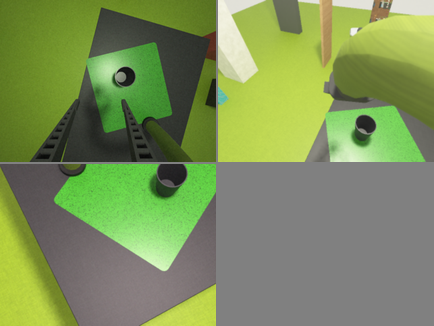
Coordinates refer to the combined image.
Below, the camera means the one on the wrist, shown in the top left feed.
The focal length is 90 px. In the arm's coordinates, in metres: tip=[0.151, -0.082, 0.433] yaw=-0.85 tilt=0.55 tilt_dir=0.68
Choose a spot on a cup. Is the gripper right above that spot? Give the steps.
Cup: at (125, 76)
Going straight down, the gripper lands at: (103, 85)
Error right in the picture ≈ 0.122 m
Error up in the picture ≈ 0.049 m
Picture right, in the arm's axes = (cos(yaw), sin(yaw)) = (cos(-0.85), sin(-0.85)) = (0.660, -0.751)
Picture up, in the arm's axes = (-sin(yaw), cos(yaw)) = (0.751, 0.660)
Move = error right × picture right + error up × picture up = 0.122 × (0.660, -0.751) + 0.049 × (0.751, 0.660) = (0.117, -0.059) m
New position = tip + move = (0.151, -0.082) + (0.117, -0.059) = (0.268, -0.141) m
Distance to move = √(0.117² + (-0.059)²) = 0.131 m
Lined up (within 0.02 m)? 0.131 ≥ 0.02, so no
